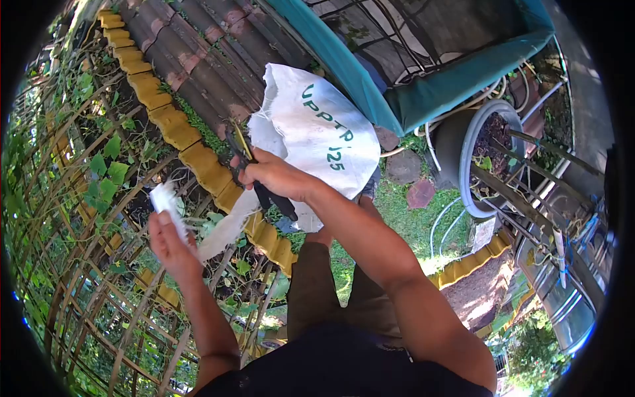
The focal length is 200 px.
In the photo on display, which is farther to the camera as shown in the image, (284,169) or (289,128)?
(289,128)

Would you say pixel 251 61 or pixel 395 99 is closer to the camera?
pixel 395 99

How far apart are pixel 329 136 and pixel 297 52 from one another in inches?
21.92

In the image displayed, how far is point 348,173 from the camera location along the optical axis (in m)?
0.602

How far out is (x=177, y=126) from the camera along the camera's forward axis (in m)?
0.852

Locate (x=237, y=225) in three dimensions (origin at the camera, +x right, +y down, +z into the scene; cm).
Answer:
(-15.5, 6.6, 41.1)

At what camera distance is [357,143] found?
626 mm

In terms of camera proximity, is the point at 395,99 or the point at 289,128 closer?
the point at 289,128

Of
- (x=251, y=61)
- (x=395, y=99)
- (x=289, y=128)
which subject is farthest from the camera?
(x=251, y=61)

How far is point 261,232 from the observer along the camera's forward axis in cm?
119.3

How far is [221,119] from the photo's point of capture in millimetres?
941

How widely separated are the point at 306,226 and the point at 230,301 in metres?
0.684

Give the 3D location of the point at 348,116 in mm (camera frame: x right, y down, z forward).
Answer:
(112, -229, 560)

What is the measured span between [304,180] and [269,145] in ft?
0.807

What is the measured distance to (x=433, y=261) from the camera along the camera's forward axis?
4.607 feet

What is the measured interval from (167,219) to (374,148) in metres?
0.620

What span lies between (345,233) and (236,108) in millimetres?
862

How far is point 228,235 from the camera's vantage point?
1.194ft

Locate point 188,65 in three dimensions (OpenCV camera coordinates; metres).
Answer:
(-0.616, -0.651, 0.727)

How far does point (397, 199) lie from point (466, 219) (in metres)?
0.640

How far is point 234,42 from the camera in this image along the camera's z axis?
2.318 ft

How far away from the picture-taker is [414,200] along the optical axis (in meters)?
1.078

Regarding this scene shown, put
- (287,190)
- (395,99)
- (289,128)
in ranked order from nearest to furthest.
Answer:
1. (287,190)
2. (289,128)
3. (395,99)
